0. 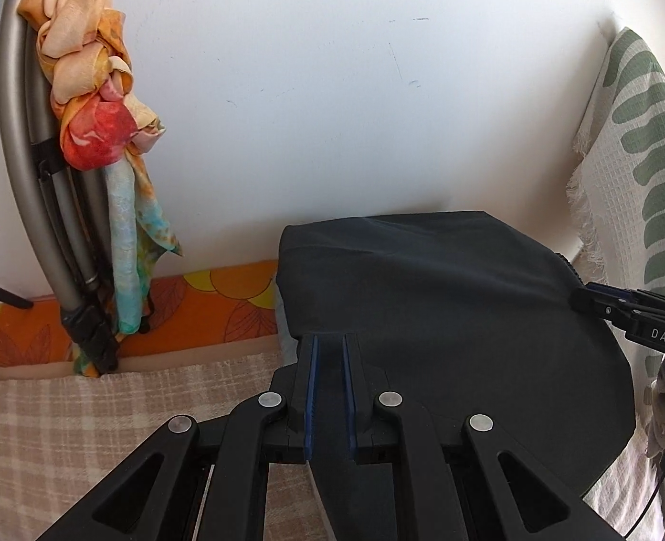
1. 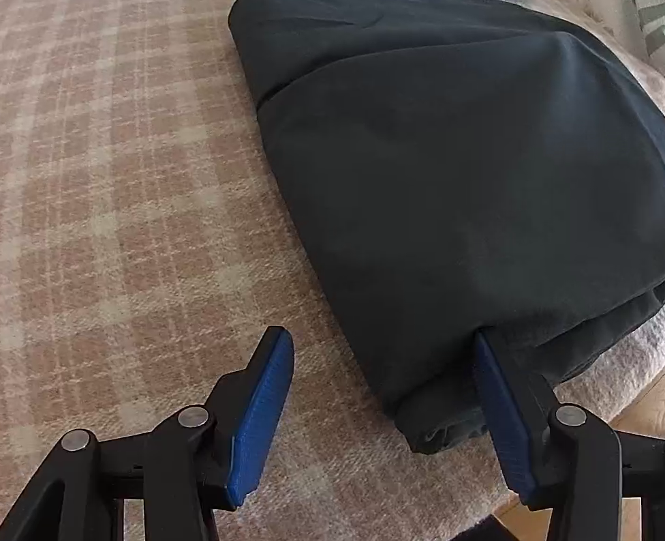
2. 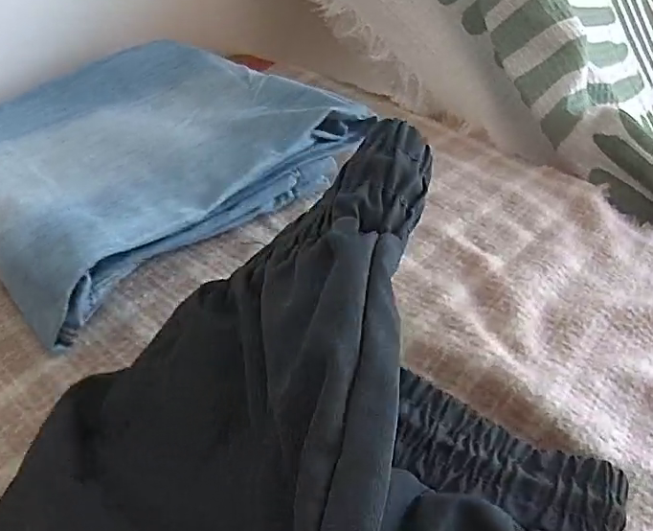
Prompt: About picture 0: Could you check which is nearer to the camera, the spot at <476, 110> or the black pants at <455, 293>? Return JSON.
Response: {"value": "black pants at <455, 293>"}

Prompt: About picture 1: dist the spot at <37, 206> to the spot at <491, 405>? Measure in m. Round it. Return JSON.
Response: {"value_m": 0.19}

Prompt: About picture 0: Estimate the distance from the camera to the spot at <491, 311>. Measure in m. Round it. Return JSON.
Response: {"value_m": 0.18}

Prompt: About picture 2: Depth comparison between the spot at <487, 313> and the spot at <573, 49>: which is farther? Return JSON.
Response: {"value": "spot at <573, 49>"}

